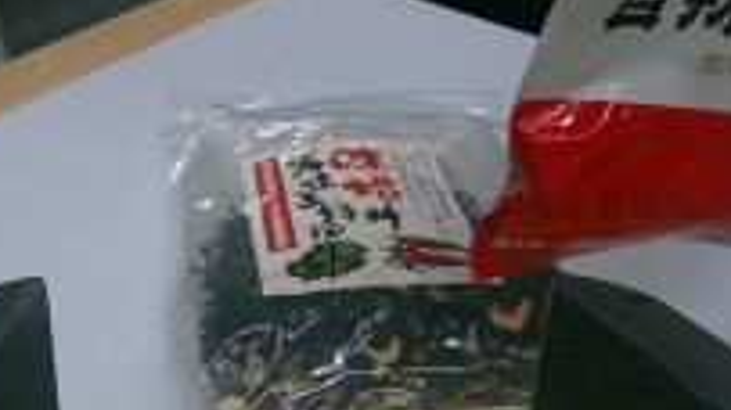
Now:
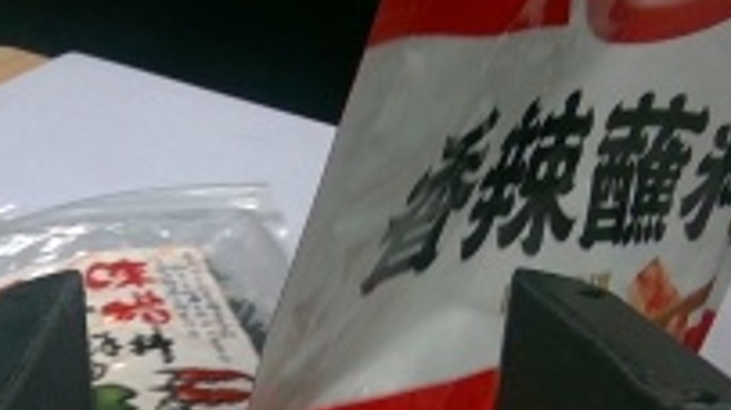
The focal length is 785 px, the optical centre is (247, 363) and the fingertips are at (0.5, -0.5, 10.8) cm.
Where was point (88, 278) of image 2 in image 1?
[332, 160]
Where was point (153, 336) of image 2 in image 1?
[384, 209]
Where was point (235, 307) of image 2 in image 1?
[457, 196]
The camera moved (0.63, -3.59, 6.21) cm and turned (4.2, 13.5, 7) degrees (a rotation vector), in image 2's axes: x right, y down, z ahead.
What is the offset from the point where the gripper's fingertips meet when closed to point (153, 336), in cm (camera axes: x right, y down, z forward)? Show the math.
Match in image 1: (384, 209)
Lens distortion: small
Corrected for the turn = (384, 209) rotated by (-4.2, -13.5, -7) degrees = (182, 265)
Shift in y = 265 - 336 = -71 px
Pixels from centre = 265 - 363 = -98 px
Depth = (focal length · move down - pixels from centre · move ahead) / shift = (785 · (-3.59) - (-98) · 6.21) / (-71) = (-2818.15 - (-608.58)) / (-71) = -2209.57 / (-71) = 31.1 cm
Right of the camera = (x - centre x) · depth / focal length = (153 - 247) · 31.1 / 785 = -3.7 cm
Down from the camera = (y - centre y) · depth / focal length = (336 - 363) · 31.1 / 785 = -1.1 cm
From the fingertips = (right, down, depth) - fingertips = (-3.7, -1.1, 31.1) - (0.5, -0.5, 10.8) = (-4.2, -0.6, 20.3) cm
Between the fingers? no
